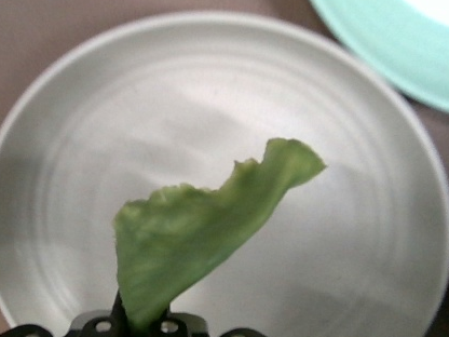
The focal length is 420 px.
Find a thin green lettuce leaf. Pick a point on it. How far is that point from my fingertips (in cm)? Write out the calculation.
Where the fingertips would meet: at (146, 308), depth ≈ 16.4 cm
Thin green lettuce leaf: at (175, 234), depth ≈ 12.1 cm
Forward = object depth − fingertip depth = 12.1 − 16.4 = -4.3 cm
Right of the fingertips ≈ 1.1 cm
Down from the fingertips ≈ -3.8 cm
Straight-line distance = √(forward² + right² + down²) = √((-4.3)² + 1.1² + (-3.8)²) = 5.8 cm
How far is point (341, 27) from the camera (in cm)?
14.8
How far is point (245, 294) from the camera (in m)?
0.199
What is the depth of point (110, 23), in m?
0.180
